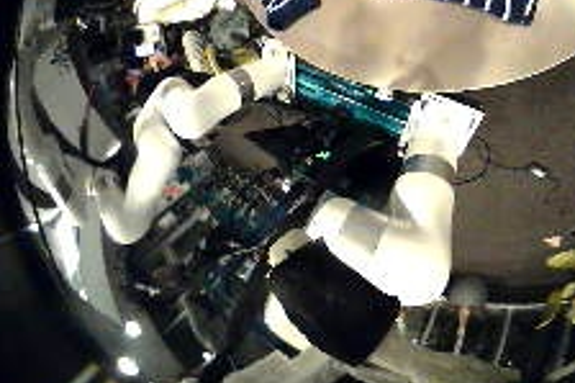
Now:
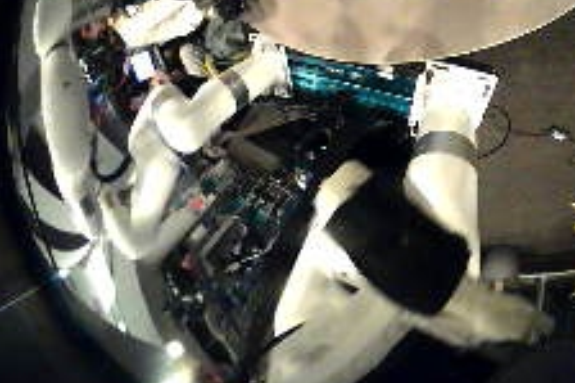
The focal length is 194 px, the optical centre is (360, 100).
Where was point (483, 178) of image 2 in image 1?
[461, 205]
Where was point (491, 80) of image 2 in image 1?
[478, 115]
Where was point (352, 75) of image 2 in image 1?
[353, 93]
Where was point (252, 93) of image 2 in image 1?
[258, 94]
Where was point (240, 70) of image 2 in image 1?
[251, 70]
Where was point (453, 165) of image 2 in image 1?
[434, 189]
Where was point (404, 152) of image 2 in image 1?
[392, 170]
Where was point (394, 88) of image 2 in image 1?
[389, 110]
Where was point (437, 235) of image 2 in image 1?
moved
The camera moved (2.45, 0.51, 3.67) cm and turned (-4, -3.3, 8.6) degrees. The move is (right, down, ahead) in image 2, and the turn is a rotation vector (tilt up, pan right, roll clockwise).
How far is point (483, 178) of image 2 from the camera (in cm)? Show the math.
In image 1: (461, 205)
Lens distortion: too large to triangulate
Estimated depth ~ 130.6 cm
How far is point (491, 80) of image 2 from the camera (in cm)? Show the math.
In image 1: (478, 115)
Lens distortion: too large to triangulate
Estimated depth ~ 29.6 cm
